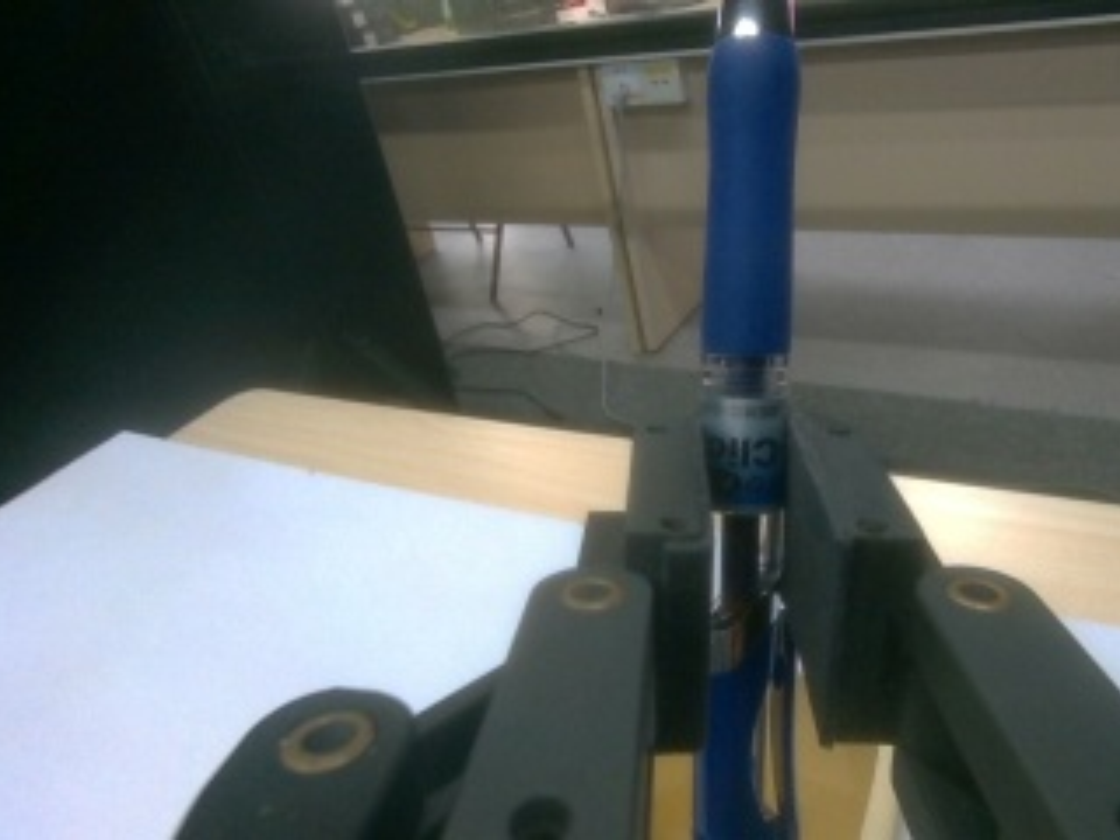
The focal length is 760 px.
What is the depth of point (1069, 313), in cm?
180.7
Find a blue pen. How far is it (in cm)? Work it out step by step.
Position in the image: (750, 64)
Opposite edges: (703, 419), (787, 420)
Apparent size = sqrt((787 - 703)^2 + (420 - 419)^2) = 84 px
Physical size: about 1.1 cm
Depth = focal length * physical size / apparent size = 760 * 1.1 / 84 = 10.0 cm
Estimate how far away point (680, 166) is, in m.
1.55
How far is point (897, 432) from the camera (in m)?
1.53
